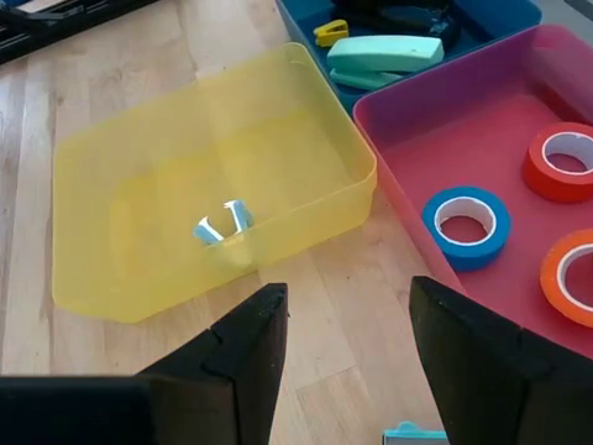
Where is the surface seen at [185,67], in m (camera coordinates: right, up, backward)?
(-0.140, 0.196, -0.512)

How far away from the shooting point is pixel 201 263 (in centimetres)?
29.7

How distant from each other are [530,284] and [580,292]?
0.030m

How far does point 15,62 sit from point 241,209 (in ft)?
1.717

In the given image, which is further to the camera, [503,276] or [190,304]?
[190,304]

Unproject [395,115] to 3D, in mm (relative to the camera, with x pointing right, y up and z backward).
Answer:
(86, 92, -343)

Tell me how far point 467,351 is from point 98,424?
62mm

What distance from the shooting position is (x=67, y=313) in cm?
35.8

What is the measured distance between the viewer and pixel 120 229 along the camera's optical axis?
1.298ft

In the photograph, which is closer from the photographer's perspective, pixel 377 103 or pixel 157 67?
pixel 377 103

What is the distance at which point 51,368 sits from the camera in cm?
33.3

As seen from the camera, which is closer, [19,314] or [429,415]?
[429,415]

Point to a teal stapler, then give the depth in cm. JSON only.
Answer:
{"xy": [384, 52], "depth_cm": 36.8}

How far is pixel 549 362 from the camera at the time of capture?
0.060 meters

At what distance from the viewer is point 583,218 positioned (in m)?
0.293

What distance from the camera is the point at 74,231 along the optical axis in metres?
0.341

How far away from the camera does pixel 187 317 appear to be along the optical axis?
32.9cm

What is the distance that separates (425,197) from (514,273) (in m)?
0.092
